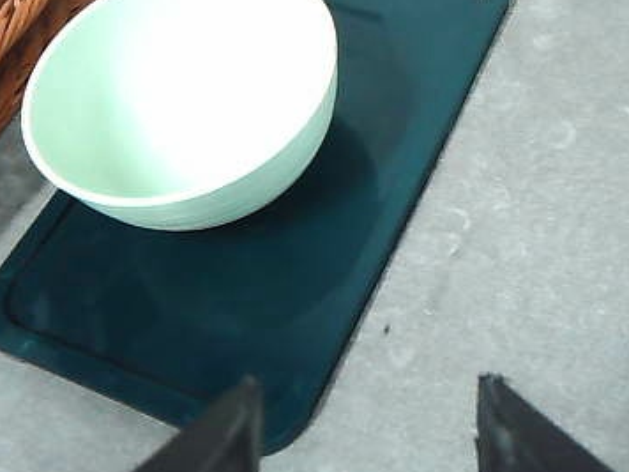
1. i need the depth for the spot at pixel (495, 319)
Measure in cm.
30.9 centimetres.
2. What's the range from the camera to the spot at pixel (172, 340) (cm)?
33.4 centimetres.
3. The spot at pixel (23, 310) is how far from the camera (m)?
0.360 metres.
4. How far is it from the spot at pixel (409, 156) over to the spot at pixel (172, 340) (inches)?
5.0 inches.
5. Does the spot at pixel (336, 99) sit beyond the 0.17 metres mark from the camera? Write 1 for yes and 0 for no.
1
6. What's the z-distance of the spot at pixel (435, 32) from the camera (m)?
0.387 metres.
